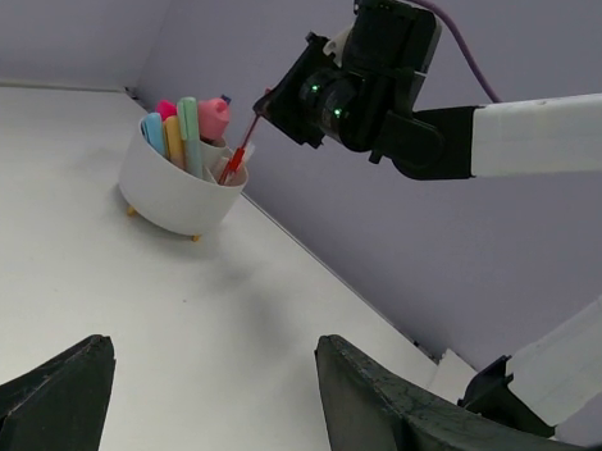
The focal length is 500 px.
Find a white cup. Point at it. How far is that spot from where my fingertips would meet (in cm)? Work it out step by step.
Where the fingertips would meet: at (213, 344), depth ~ 14.9 cm
White cup: at (185, 204), depth ~ 58.9 cm
Ahead = object depth - fingertip depth = 58.9 - 14.9 = 44.0 cm
Right of the fingertips ~ -5.0 cm
Down from the fingertips ~ -11.6 cm
Total distance = sqrt(ahead**2 + right**2 + down**2) = sqrt(44.0**2 + (-5.0)**2 + (-11.6)**2) = 45.8 cm
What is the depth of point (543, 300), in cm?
69.4
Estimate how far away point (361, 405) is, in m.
0.099
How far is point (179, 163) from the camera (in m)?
0.580
